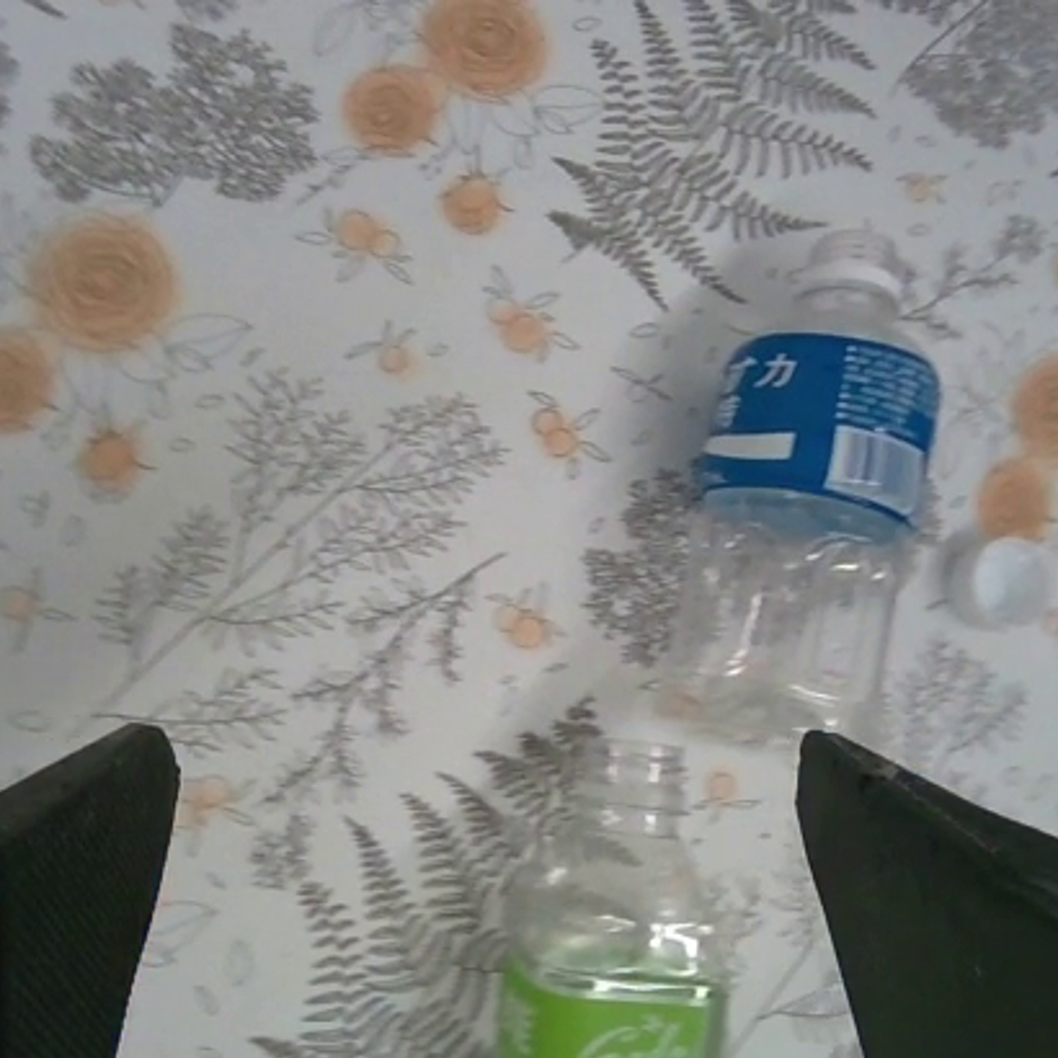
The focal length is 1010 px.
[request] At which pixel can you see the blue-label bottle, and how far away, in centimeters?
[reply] column 811, row 439, 27.4 centimetres
